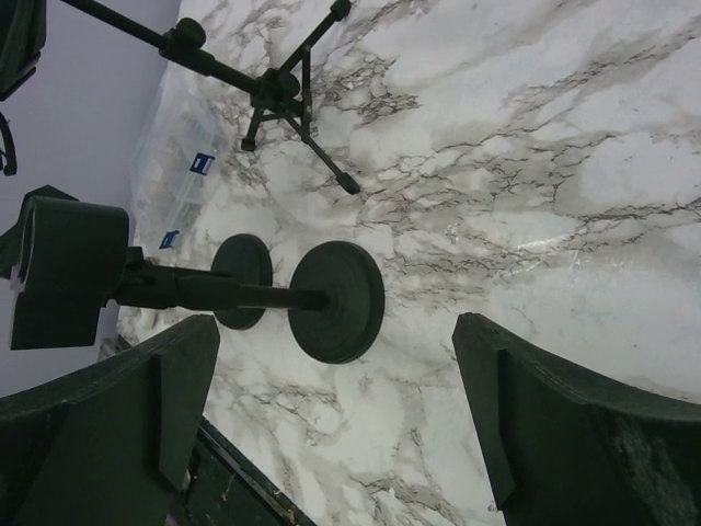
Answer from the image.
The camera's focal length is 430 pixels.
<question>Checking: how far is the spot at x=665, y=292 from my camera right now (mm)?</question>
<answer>229 millimetres from the camera.</answer>
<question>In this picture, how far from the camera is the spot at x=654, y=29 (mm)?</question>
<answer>It's about 246 millimetres away.</answer>
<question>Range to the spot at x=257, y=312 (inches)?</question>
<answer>18.2 inches from the camera.</answer>
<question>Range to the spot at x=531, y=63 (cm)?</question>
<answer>Its depth is about 29.3 centimetres.</answer>
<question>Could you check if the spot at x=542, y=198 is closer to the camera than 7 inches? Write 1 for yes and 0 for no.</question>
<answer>0</answer>
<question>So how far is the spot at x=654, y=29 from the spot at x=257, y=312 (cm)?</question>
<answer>Best guess: 39.9 centimetres.</answer>
